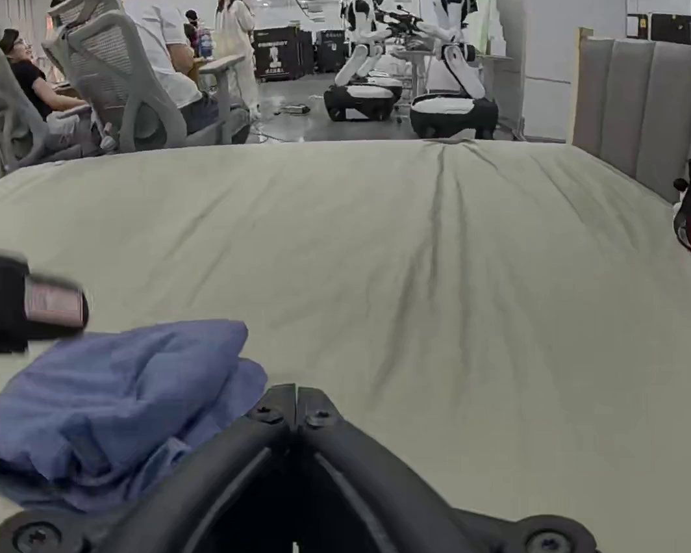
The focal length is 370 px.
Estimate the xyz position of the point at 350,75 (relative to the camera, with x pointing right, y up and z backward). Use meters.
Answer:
(0.086, 1.989, -3.327)

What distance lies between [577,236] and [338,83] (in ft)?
11.336

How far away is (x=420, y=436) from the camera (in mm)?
268

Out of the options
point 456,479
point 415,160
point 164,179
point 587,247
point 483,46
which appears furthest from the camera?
point 483,46

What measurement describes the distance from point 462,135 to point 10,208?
2827 millimetres

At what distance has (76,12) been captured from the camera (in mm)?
709

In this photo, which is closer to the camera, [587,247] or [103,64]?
[587,247]

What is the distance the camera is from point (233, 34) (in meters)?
2.877

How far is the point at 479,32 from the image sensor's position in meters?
2.695

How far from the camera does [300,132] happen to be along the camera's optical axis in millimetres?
3165

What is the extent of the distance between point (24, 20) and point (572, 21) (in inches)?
339.68

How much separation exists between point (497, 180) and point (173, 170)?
75.3cm

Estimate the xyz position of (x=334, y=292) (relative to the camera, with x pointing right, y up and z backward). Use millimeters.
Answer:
(-12, -18, -420)

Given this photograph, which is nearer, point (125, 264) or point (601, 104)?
point (125, 264)

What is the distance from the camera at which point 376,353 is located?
0.341 m

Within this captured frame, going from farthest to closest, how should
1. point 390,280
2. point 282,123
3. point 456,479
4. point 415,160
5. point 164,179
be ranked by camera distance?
point 282,123, point 415,160, point 164,179, point 390,280, point 456,479

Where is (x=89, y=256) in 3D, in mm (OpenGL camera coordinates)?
(-390, 21, -475)

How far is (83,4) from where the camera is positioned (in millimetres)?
688

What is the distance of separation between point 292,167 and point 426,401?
63.6 cm

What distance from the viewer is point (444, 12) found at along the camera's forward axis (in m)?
2.228

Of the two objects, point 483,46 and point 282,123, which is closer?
point 483,46

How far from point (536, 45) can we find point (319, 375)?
123.11 inches

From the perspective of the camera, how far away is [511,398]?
0.961ft
